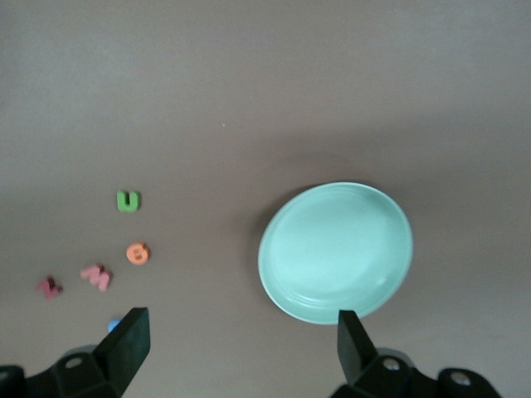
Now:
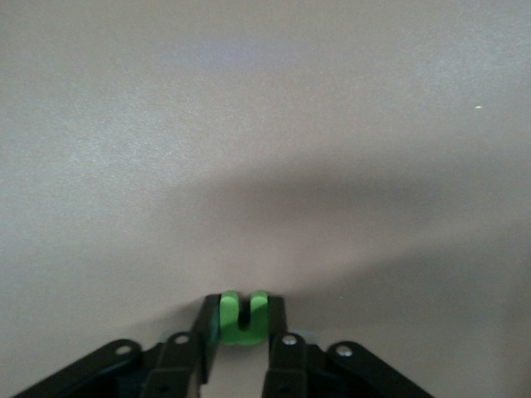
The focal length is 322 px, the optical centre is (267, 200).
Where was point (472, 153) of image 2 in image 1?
[221, 143]
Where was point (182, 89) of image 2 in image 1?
[98, 105]
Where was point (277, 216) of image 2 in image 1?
[139, 161]
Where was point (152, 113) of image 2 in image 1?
[85, 113]
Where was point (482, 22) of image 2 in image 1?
[226, 90]
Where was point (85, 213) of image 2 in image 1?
[57, 153]
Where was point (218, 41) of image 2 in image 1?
[113, 86]
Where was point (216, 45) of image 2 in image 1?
[113, 87]
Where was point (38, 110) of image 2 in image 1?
[34, 107]
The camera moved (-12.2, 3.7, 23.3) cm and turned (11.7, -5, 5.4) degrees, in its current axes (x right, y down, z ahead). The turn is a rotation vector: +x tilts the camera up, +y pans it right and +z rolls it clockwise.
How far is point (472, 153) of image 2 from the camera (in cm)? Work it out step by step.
Match in image 1: (221, 143)
Lens distortion: small
With the camera's turn undone = (221, 143) rotated by (-11.7, 5, -5.4) degrees = (248, 213)
Disparity in x = 248 - 472 = -224 px
Pixels from centre = 248 - 267 = -19 px
Depth = (focal length * move right - pixels from centre * move ahead) / disparity = (322 * (-12.2) - (-19) * 23.3) / (-224) = (-3928.4 - (-442.7)) / (-224) = -3485.7 / (-224) = 15.6 cm
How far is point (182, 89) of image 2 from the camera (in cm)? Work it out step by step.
Match in image 1: (98, 105)
Lens distortion: small
With the camera's turn undone = (98, 105) rotated by (-11.7, 5, -5.4) degrees = (133, 189)
Disparity in y = 189 - 89 = 100 px
Pixels from centre = 189 - 200 = -11 px
Depth = (focal length * move down - pixels from centre * move ahead) / disparity = (322 * 3.7 - (-11) * 23.3) / 100 = (1191.4 - (-256.3)) / 100 = 1447.7 / 100 = 14.5 cm
